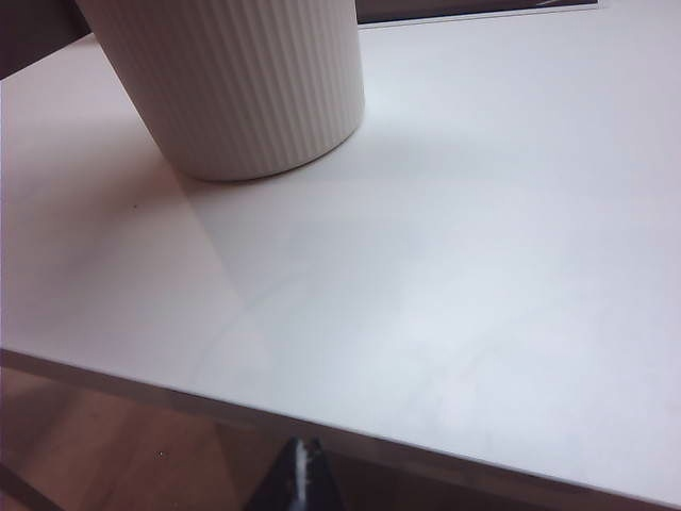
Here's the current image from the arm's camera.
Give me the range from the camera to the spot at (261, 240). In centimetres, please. around 33.3 cm
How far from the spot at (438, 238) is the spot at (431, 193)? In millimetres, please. around 51 mm
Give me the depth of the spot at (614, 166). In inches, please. around 12.7 in
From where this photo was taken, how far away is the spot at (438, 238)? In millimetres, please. around 300 mm
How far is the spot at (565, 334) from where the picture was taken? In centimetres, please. around 23.0 cm
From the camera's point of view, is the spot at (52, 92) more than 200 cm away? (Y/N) N
